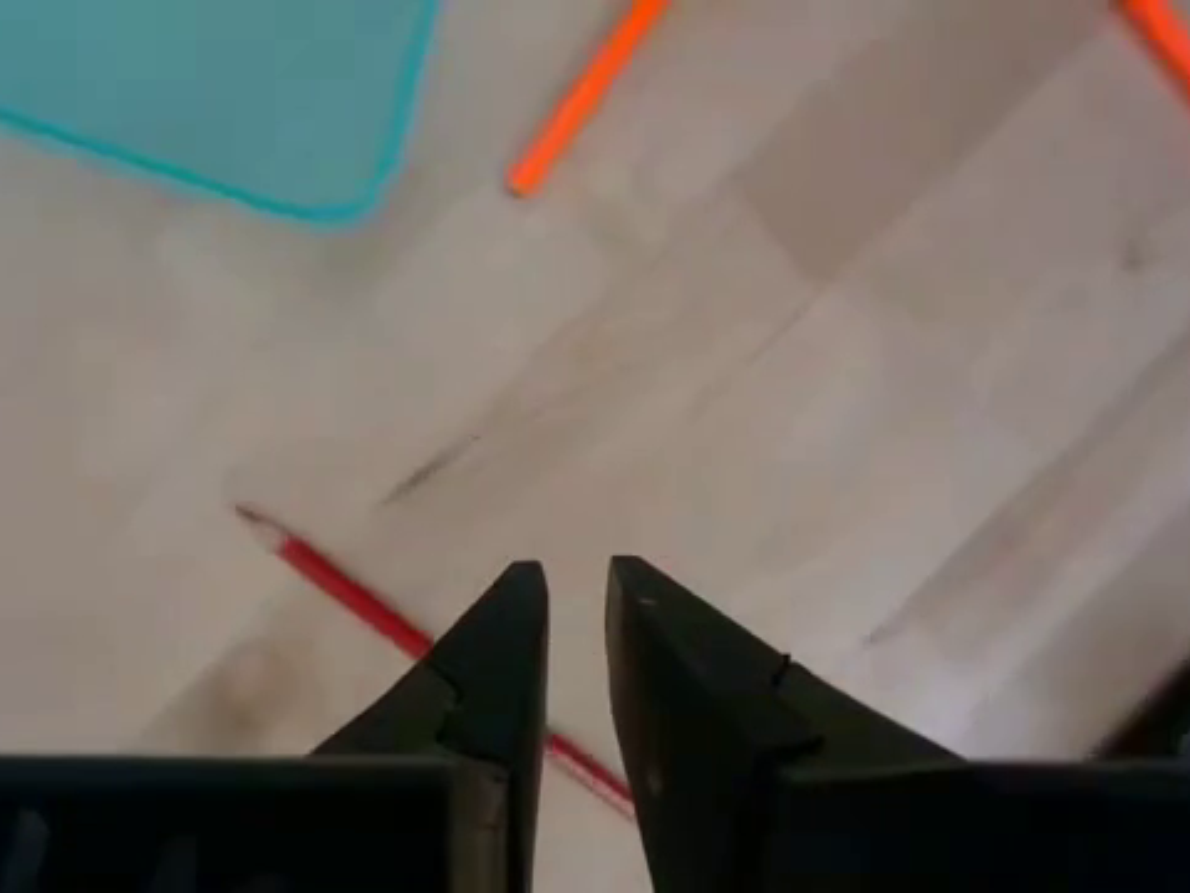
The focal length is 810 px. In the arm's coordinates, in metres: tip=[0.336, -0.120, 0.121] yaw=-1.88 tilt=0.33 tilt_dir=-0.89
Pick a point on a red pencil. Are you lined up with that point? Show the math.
Red pencil: at (311, 561)
Spot straight below the gripper: (434, 487)
Gap right in the image ≈ -0.036 m
Gap up in the image ≈ -0.022 m
Image right, in the arm's axes = (cos(yaw), sin(yaw)) = (cos(-1.88), sin(-1.88)) = (-0.304, -0.953)
Image up, in the arm's axes = (-sin(yaw), cos(yaw)) = (0.953, -0.304)
Move = gap right · image right + gap up · image up = -0.036 · (-0.304, -0.953) + (-0.022) · (0.953, -0.304) = (-0.010, 0.041) m
New position = tip + move = (0.336, -0.120) + (-0.010, 0.041) = (0.326, -0.079) m
Length of the move = √((-0.010)² + 0.041²) = 0.042 m
Lined up (within 0.02 m)? 0.042 ≥ 0.02, so no
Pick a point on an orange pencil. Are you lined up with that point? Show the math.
Orange pencil: at (526, 177)
Spot straight below the gripper: (434, 487)
Gap right in the image ≈ 0.028 m
Gap up in the image ≈ 0.091 m
Image right, in the arm's axes = (cos(yaw), sin(yaw)) = (cos(-1.88), sin(-1.88)) = (-0.304, -0.953)
Image up, in the arm's axes = (-sin(yaw), cos(yaw)) = (0.953, -0.304)
Move = gap right · image right + gap up · image up = 0.028 · (-0.304, -0.953) + 0.091 · (0.953, -0.304) = (0.078, -0.054) m
New position = tip + move = (0.336, -0.120) + (0.078, -0.054) = (0.414, -0.174) m
Length of the move = √(0.078² + (-0.054)²) = 0.095 m
Lined up (within 0.02 m)? 0.095 ≥ 0.02, so no
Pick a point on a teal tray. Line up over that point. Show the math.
Teal tray: at (239, 97)
Spot straight below the gripper: (434, 487)
Gap right in the image ≈ -0.054 m
Gap up in the image ≈ 0.110 m
Image right, in the arm's axes = (cos(yaw), sin(yaw)) = (cos(-1.88), sin(-1.88)) = (-0.304, -0.953)
Image up, in the arm's axes = (-sin(yaw), cos(yaw)) = (0.953, -0.304)
Move = gap right · image right + gap up · image up = -0.054 · (-0.304, -0.953) + 0.110 · (0.953, -0.304) = (0.121, 0.018) m
New position = tip + move = (0.336, -0.120) + (0.121, 0.018) = (0.457, -0.102) m
Length of the move = √(0.121² + 0.018²) = 0.122 m
Already lined up (within 0.02 m)? 0.122 ≥ 0.02, so no
